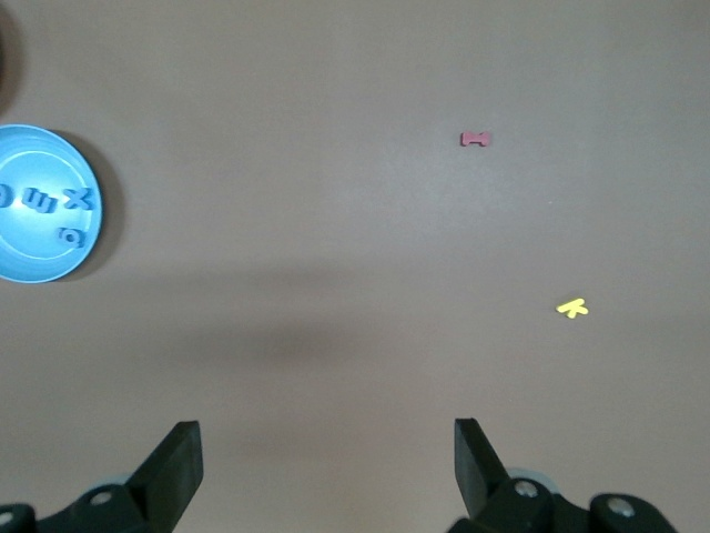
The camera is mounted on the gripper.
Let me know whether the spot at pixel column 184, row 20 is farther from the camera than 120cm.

nope

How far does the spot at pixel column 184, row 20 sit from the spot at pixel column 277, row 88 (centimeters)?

13.9

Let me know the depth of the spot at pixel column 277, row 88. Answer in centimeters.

52.4

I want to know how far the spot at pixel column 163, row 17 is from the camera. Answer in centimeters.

51.9

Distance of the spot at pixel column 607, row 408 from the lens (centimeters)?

56.0

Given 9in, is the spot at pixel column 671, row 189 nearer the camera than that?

nope

